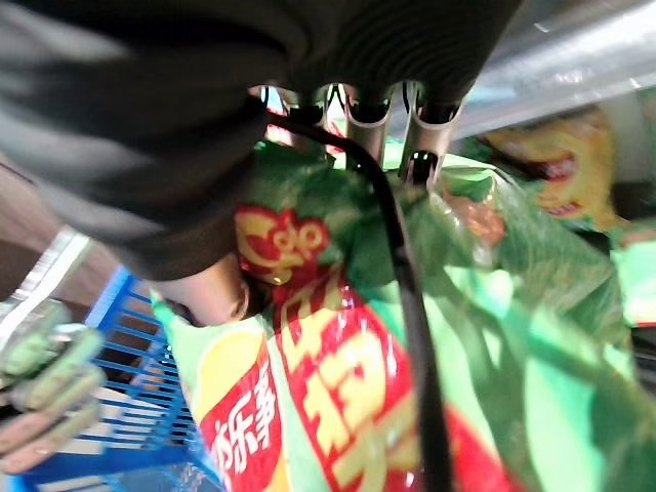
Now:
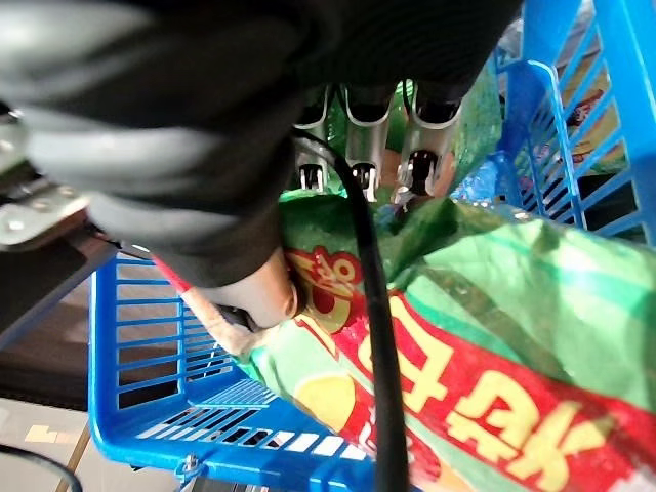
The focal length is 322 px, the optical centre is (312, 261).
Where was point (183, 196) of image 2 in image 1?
on the gripper
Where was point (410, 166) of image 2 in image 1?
on the gripper
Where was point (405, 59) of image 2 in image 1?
on the gripper
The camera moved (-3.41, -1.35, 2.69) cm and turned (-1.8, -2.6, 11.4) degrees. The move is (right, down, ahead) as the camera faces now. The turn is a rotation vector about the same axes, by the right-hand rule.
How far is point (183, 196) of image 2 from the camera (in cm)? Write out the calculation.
Same point in image 1: it moves with the camera, so can't triangulate
Estimated depth ≈ 5.8 cm
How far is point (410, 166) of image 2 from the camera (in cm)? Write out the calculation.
Same point in image 1: it moves with the camera, so can't triangulate
Estimated depth ≈ 13.4 cm
